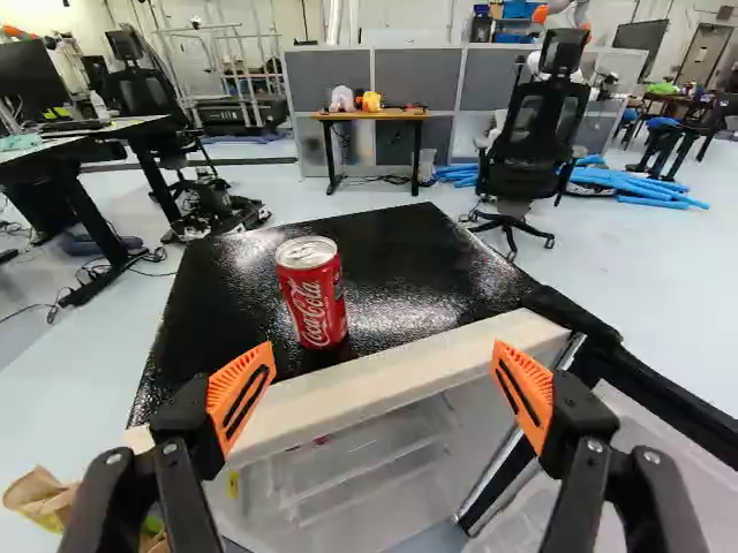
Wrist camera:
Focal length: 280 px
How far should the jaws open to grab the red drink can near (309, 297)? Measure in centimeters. 5.3 cm
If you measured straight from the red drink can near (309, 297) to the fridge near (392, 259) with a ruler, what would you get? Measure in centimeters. 20.1 cm
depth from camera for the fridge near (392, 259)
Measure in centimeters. 41.8 cm
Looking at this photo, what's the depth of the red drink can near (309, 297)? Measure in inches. 9.5 in
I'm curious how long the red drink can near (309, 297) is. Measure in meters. 0.114 m
